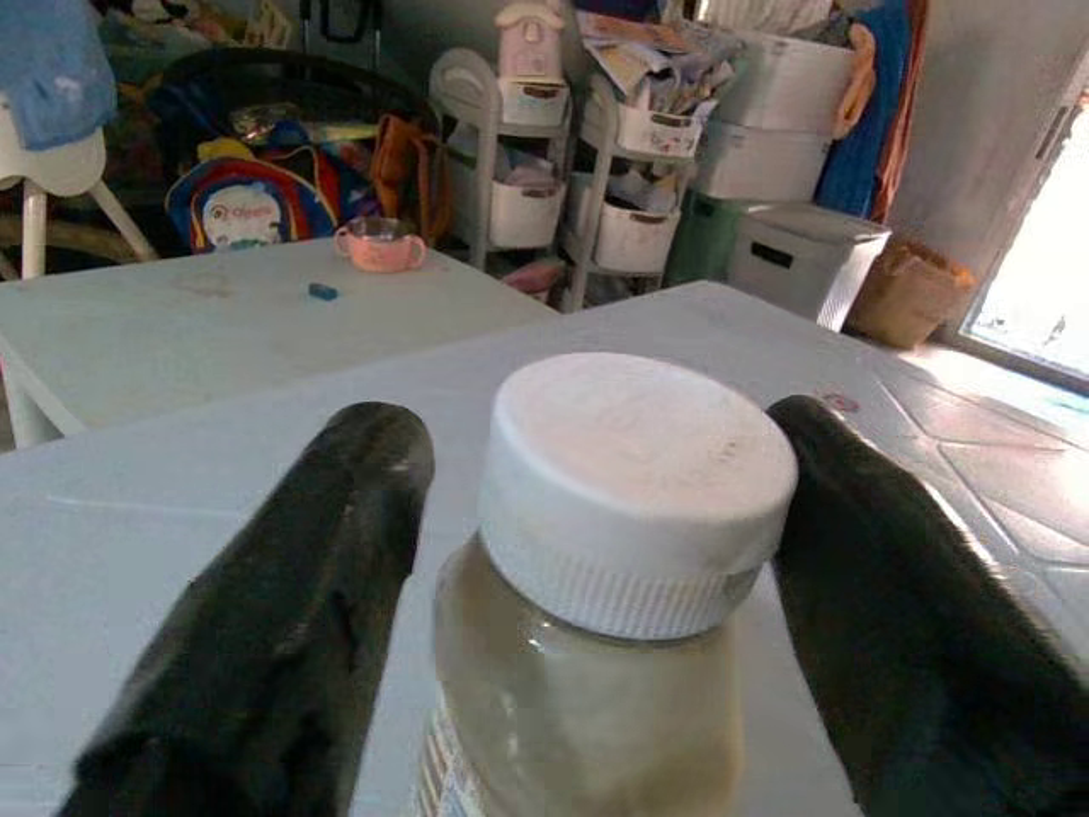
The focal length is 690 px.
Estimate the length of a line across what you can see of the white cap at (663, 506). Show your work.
Real size ≈ 3.4 cm
Edge pixels: (486, 455), (778, 540)
Size in pixels = √((778 - 486)² + (540 - 455)²) = 304 px
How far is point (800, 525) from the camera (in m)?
0.083
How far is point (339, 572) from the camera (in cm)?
6.3
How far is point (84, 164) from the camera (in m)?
1.114
